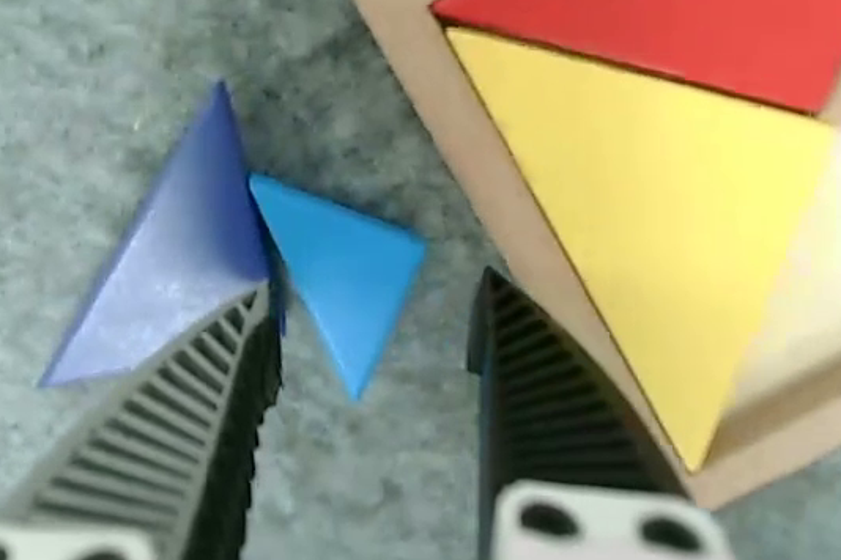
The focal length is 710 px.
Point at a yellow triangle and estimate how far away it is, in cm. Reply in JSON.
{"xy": [674, 189], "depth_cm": 11.6}
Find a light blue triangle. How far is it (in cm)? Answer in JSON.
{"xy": [351, 261], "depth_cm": 12.1}
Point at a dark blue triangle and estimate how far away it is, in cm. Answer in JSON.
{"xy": [188, 257], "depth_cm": 11.9}
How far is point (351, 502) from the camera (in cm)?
14.3
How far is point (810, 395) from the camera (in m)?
0.136
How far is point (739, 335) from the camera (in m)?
0.123
